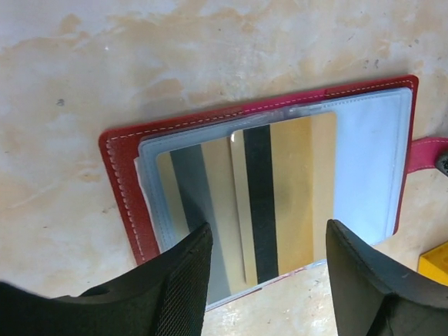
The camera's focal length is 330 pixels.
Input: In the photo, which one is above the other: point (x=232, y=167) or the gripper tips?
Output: point (x=232, y=167)
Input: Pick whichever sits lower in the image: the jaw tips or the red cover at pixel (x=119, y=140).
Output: the jaw tips
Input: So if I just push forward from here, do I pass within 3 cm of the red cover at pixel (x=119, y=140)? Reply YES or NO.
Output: NO
